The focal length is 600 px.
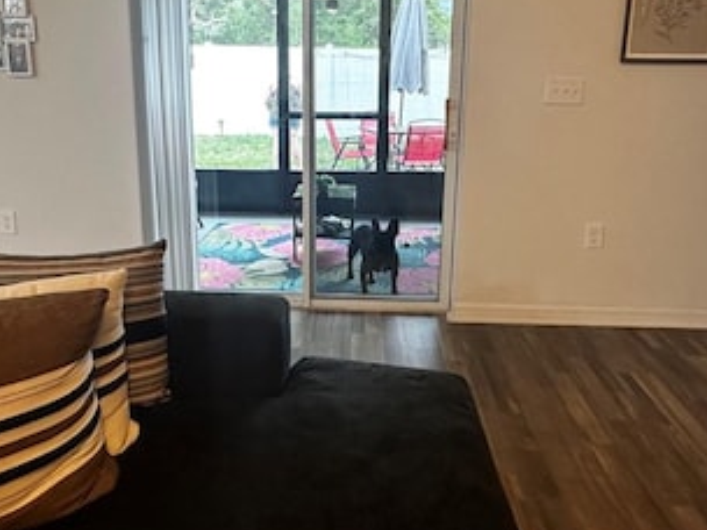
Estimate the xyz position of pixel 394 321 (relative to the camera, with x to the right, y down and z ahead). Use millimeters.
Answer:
(202, 271, 3181)

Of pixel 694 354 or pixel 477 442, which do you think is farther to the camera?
pixel 694 354

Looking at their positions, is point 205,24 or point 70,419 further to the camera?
point 205,24

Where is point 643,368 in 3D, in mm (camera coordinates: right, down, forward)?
(1255, 428, 2745)

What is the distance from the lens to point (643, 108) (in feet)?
9.23

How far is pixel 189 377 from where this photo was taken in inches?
64.7

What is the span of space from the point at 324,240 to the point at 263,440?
1.99m

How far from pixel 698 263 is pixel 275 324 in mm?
2398

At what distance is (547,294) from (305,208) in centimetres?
132

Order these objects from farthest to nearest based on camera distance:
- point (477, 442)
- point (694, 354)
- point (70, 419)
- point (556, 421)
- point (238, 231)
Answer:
point (238, 231), point (694, 354), point (556, 421), point (477, 442), point (70, 419)

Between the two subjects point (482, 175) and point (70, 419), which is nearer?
point (70, 419)

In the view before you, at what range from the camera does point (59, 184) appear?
2998mm

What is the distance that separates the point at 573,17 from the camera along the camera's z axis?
8.79ft

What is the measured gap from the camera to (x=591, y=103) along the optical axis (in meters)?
2.81

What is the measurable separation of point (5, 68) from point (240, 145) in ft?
4.03

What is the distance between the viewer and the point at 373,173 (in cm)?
321

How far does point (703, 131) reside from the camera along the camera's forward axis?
285cm

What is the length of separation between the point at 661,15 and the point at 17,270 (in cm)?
277

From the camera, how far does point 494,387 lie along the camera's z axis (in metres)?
2.58

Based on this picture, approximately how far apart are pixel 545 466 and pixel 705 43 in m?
2.03

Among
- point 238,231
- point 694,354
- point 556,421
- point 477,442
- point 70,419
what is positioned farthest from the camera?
point 238,231

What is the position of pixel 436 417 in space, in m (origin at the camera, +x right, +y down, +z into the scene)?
(0.20, 0.36, 1.54)

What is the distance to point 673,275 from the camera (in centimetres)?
309
